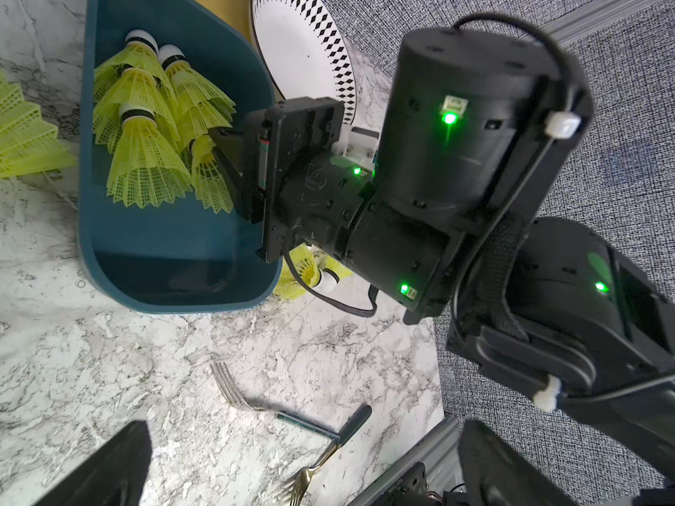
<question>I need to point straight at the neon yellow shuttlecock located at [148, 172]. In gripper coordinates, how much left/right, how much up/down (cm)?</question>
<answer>Move 11.3 centimeters to the left and 3.1 centimeters up.</answer>
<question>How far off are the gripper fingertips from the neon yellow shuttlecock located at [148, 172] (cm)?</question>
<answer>About 21.4 centimeters.</answer>
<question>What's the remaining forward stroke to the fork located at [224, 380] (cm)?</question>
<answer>Around 15.9 centimeters to go.</answer>
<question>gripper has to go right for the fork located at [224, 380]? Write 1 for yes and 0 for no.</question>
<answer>0</answer>
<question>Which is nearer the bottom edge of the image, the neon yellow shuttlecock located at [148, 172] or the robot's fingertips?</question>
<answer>The robot's fingertips are nearer the bottom of the image than the neon yellow shuttlecock located at [148, 172].</answer>
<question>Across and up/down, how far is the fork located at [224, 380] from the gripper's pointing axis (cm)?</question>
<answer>The alignment correction needed for the fork located at [224, 380] in the gripper's frame is 7.0 centimeters to the left and 15.1 centimeters down.</answer>
